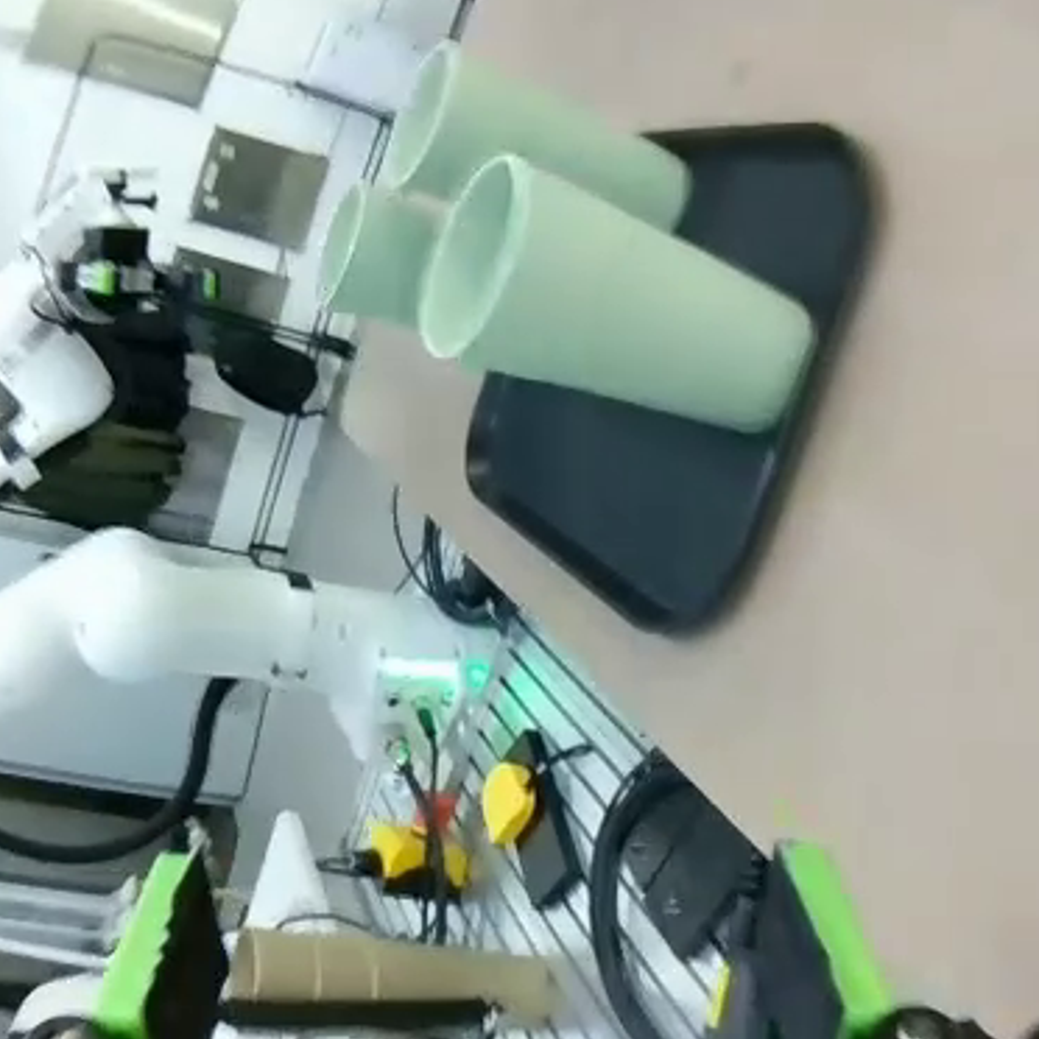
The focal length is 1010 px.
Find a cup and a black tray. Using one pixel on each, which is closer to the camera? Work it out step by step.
Cup: pixel (551, 286), depth ≈ 36.4 cm
Black tray: pixel (657, 504), depth ≈ 52.3 cm
Compare the depths: 36.4 < 52.3
Answer: cup
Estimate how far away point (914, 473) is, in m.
0.37
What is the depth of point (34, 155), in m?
3.71
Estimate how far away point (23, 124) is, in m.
3.66
